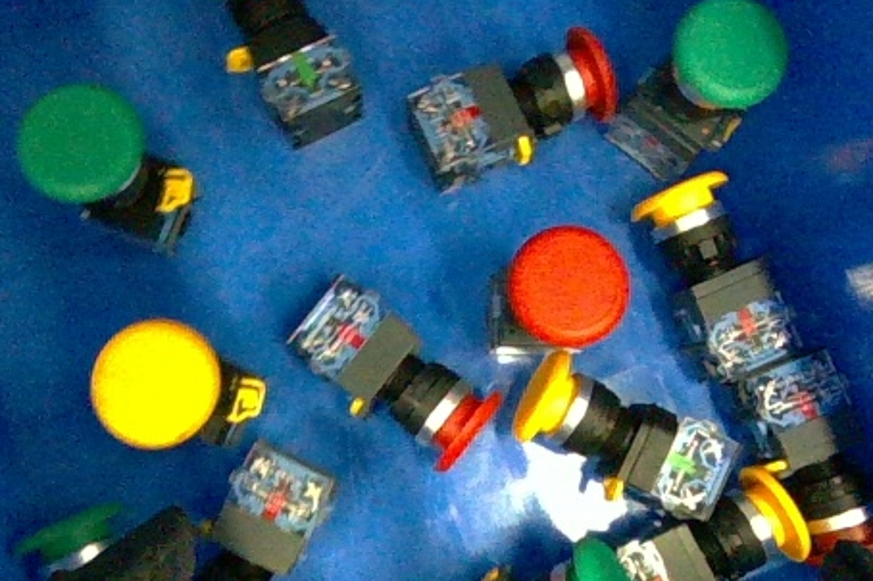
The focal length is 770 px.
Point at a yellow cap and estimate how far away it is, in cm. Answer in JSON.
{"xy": [150, 385], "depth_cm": 23.0}
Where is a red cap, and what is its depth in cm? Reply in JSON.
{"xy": [573, 285], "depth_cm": 23.7}
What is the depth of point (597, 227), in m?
0.316
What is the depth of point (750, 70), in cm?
24.5
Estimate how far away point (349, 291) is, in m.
0.281
